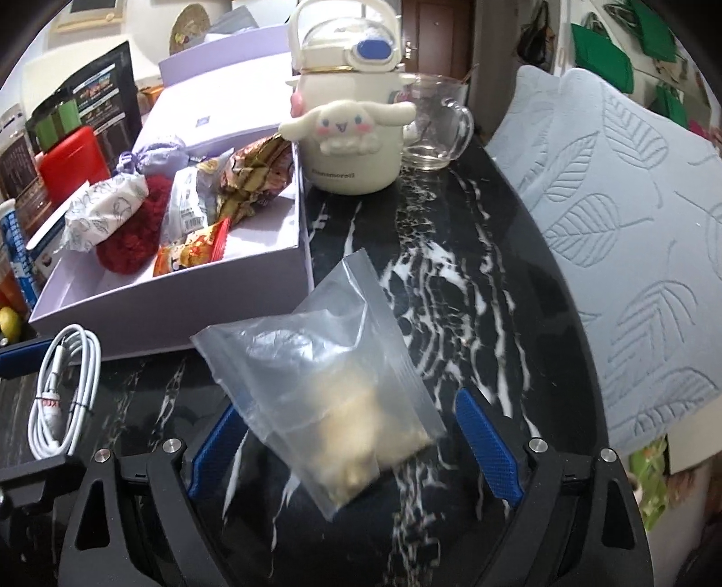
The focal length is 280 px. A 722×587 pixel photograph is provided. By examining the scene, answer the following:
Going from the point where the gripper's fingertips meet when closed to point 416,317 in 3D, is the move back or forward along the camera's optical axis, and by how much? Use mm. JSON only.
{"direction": "forward", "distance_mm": 32}

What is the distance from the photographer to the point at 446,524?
0.092 metres

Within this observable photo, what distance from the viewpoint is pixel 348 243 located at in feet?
0.661

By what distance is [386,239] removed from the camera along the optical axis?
0.204 metres

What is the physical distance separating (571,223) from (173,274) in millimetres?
395

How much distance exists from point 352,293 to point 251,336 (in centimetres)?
4.0

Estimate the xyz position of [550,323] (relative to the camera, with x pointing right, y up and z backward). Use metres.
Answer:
(0.133, -0.010, -0.155)

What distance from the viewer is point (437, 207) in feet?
0.764

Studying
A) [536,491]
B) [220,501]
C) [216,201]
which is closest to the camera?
[536,491]

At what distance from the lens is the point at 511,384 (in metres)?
0.132

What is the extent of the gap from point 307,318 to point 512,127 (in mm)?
833

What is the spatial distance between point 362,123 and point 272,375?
0.172 metres

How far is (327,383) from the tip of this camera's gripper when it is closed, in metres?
0.040

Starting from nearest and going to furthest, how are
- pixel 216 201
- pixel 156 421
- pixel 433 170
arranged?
pixel 156 421 → pixel 216 201 → pixel 433 170

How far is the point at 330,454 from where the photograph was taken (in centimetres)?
9.7

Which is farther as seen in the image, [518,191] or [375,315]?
[518,191]

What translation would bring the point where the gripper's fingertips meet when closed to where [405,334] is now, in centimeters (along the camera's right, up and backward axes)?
(2.7, 2.2, -2.5)

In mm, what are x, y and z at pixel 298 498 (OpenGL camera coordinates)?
(-26, -85, -102)

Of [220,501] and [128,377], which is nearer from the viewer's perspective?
[220,501]

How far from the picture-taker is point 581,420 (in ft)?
0.372

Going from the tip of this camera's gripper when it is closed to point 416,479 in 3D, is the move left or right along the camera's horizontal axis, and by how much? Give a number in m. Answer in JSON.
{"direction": "right", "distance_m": 0.027}

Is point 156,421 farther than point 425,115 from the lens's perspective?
No

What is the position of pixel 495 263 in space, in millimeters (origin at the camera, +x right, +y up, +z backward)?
(105, 34, -188)

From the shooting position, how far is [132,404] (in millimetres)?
124

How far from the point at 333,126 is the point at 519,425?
21.9cm

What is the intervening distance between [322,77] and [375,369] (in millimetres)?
201

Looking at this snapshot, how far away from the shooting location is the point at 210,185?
0.662 feet
